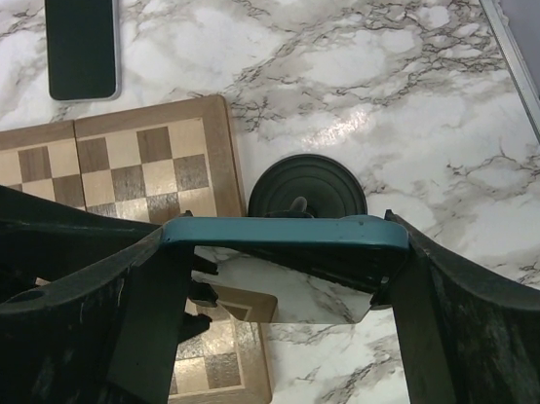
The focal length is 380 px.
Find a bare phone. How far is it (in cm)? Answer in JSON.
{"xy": [81, 24], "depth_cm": 37.4}
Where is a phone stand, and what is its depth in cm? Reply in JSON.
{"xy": [306, 187], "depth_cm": 35.8}
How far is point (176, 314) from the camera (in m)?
0.12
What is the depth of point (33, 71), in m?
0.38
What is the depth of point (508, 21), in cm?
38.9
